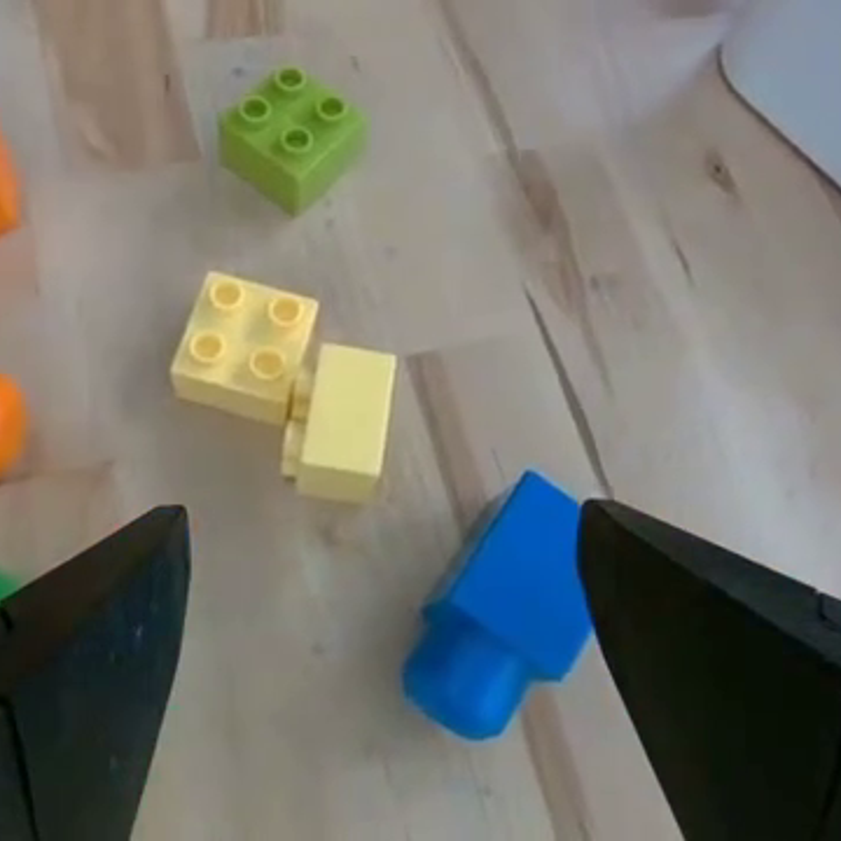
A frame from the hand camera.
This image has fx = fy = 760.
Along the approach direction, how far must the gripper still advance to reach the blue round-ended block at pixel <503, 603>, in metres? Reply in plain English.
In the gripper's forward direction, the gap from the tips to the blue round-ended block at pixel <503, 603> measures 0.05 metres.

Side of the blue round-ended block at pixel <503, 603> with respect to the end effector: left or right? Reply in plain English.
The blue round-ended block at pixel <503, 603> lies to the gripper's right.

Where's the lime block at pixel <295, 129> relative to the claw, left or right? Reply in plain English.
Measured against the claw, the lime block at pixel <295, 129> lies left.

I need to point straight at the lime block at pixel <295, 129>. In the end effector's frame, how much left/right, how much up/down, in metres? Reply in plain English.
In the end effector's frame, pointing the fingers straight at the lime block at pixel <295, 129> calls for a shift of 0.02 metres left and 0.06 metres up.

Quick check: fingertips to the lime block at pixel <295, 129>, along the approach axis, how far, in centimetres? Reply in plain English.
Depth-wise, along the approach, the lime block at pixel <295, 129> lies in front of the fingers by 14 centimetres.

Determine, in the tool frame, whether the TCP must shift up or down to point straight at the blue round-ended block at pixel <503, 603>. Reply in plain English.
For pointing at the blue round-ended block at pixel <503, 603>, the required vertical shift in the gripper frame is down.

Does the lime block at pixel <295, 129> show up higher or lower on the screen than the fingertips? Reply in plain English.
In the picture, the lime block at pixel <295, 129> appears higher than the fingertips.

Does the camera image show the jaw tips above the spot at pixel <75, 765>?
Yes.

